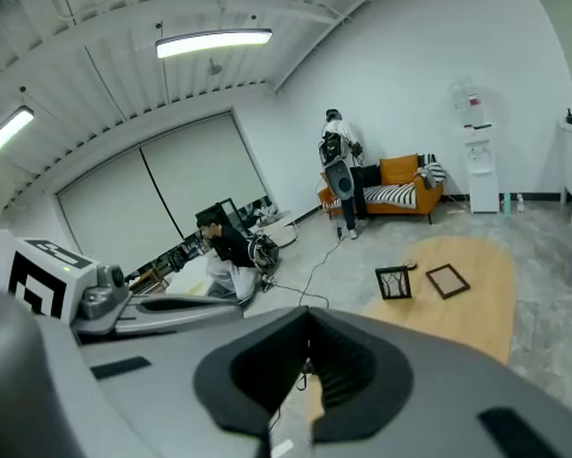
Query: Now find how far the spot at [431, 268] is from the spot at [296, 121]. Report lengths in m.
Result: 3.33 m
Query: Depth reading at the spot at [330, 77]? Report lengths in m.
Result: 2.05 m
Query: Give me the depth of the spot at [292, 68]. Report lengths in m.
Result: 2.30 m
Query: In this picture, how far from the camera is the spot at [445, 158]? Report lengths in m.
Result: 1.42 m
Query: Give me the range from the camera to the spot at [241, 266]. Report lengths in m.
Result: 1.92 m
